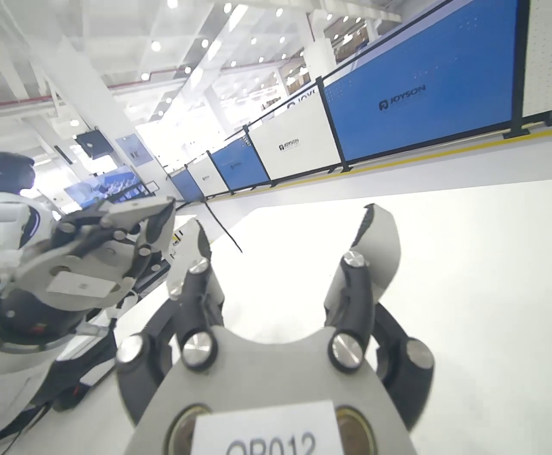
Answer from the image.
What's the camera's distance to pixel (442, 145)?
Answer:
~186.0 centimeters
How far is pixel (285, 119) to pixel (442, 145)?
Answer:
~176.3 centimeters
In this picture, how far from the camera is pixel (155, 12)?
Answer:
~398.1 centimeters
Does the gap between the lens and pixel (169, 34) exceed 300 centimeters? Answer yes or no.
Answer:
yes
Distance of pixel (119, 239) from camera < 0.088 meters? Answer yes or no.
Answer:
no
